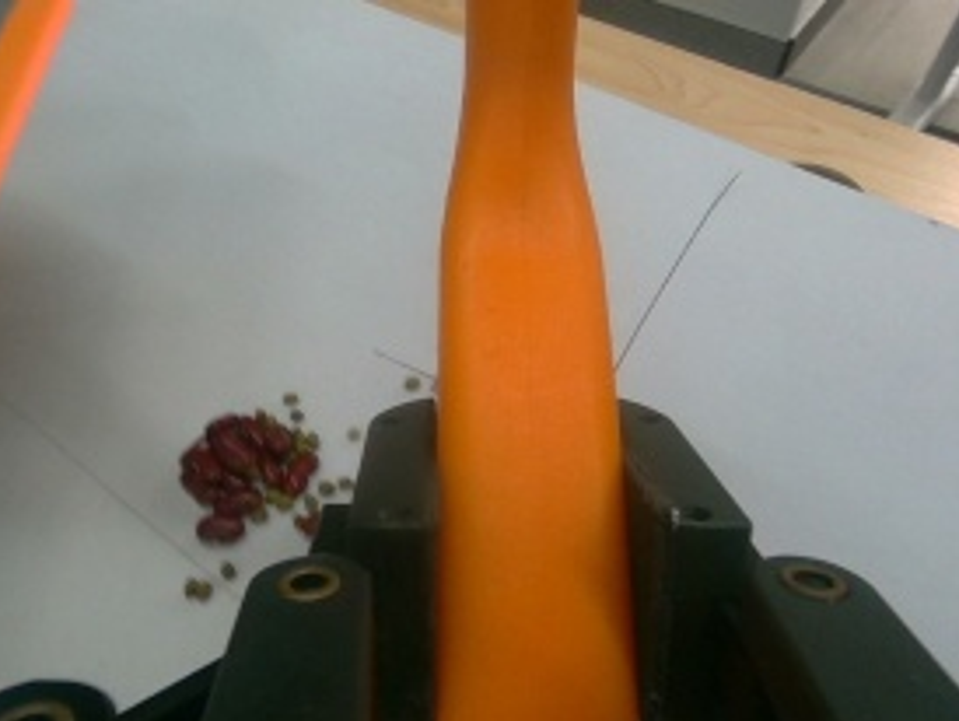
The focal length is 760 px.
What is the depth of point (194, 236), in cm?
31.6
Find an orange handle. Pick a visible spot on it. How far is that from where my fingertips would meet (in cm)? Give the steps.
Where the fingertips would meet: at (506, 463), depth ~ 11.2 cm
Orange handle: at (537, 705), depth ~ 7.8 cm
Ahead = object depth - fingertip depth = 7.8 - 11.2 = -3.4 cm
Right of the fingertips ~ 0.0 cm
Down from the fingertips ~ 2.3 cm
Straight-line distance = sqrt(ahead**2 + right**2 + down**2) = sqrt((-3.4)**2 + 0.0**2 + 2.3**2) = 4.1 cm
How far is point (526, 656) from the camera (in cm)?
8.0
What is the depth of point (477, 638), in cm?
8.1
